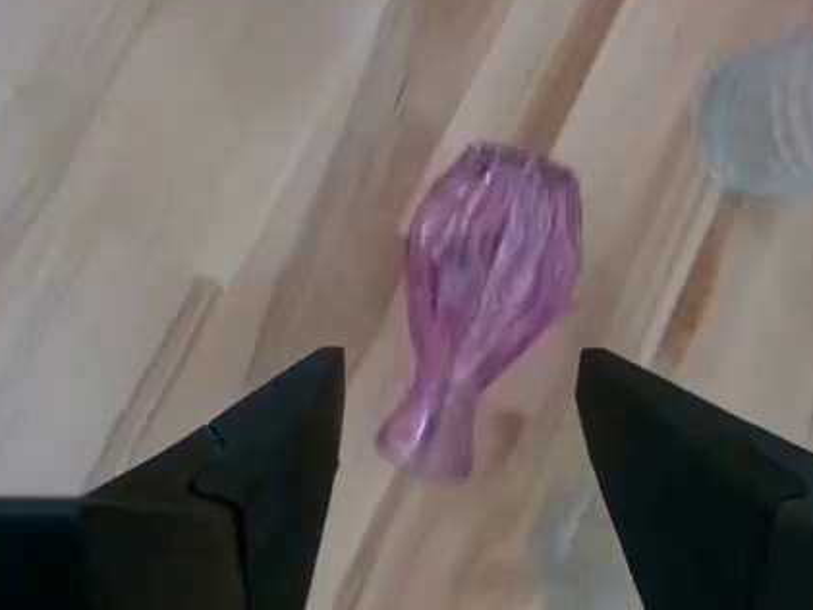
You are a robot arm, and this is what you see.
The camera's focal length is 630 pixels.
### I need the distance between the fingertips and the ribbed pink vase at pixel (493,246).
The Euclidean distance from the gripper fingertips to the ribbed pink vase is 8.9 cm.

